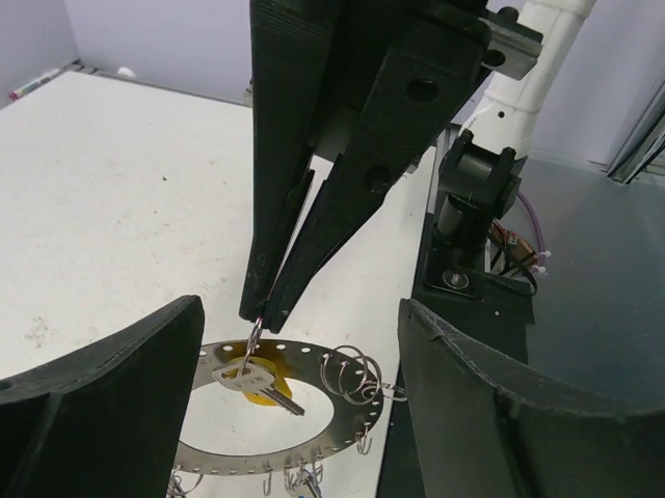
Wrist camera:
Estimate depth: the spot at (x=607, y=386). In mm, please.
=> About 460mm from the camera.
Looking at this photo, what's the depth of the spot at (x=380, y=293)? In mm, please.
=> Somewhere near 517mm.
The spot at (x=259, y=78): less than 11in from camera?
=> yep
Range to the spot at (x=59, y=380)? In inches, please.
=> Close to 3.0in.
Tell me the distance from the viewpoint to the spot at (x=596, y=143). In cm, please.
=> That's 76.3cm.
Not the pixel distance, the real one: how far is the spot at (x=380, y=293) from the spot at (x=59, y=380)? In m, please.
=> approx 0.454m
